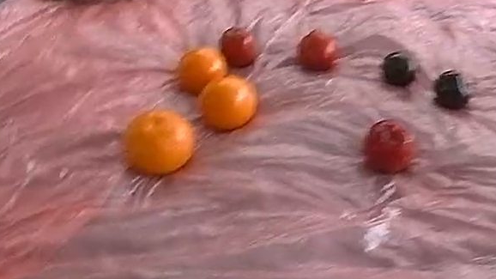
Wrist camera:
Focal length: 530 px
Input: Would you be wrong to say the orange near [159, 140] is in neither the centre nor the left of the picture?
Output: yes
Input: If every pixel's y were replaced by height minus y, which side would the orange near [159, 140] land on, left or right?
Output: left
